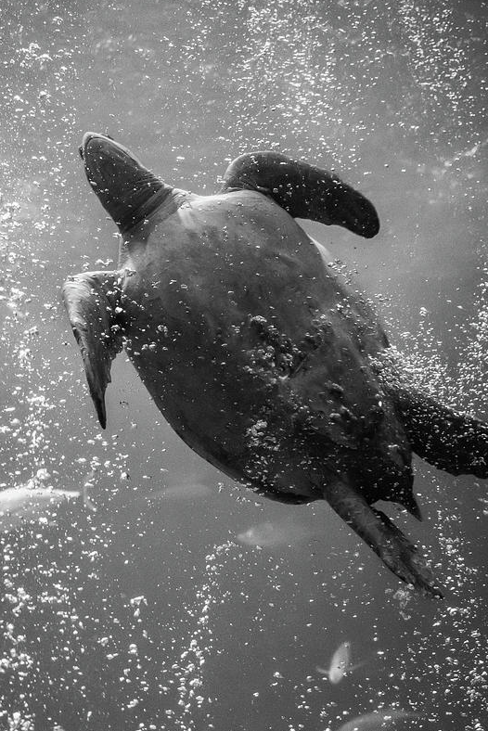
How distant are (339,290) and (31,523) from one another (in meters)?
16.4

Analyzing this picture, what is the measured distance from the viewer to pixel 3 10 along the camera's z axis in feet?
22.8

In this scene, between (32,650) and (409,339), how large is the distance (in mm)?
14339

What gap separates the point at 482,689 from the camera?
14002 mm

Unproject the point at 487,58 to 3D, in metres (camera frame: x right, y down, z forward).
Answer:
(3.77, -4.75, 9.15)

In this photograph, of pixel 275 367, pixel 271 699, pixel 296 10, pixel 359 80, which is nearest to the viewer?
pixel 275 367

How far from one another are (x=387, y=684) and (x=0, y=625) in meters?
11.0

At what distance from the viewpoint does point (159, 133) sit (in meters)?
9.38

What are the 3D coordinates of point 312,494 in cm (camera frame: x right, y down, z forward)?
(37, 70, 318)

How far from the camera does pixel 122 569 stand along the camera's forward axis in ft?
64.8

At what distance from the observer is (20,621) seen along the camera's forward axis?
17.5m

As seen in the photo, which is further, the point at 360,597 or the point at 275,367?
the point at 360,597

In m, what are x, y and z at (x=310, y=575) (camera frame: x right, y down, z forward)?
(2.02, 6.42, 17.79)

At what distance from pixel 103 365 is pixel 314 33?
7265 millimetres

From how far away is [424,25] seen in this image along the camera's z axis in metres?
8.50

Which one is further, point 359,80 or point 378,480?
point 359,80

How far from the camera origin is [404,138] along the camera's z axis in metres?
10.7

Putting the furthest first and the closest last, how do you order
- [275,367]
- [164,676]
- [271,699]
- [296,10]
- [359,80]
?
[164,676] → [271,699] → [359,80] → [296,10] → [275,367]

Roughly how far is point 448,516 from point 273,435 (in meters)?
15.8

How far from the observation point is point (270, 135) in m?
9.82

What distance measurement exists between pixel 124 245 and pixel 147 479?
18278mm

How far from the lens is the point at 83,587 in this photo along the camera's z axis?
20331 millimetres

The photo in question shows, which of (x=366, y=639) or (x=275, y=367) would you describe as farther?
(x=366, y=639)
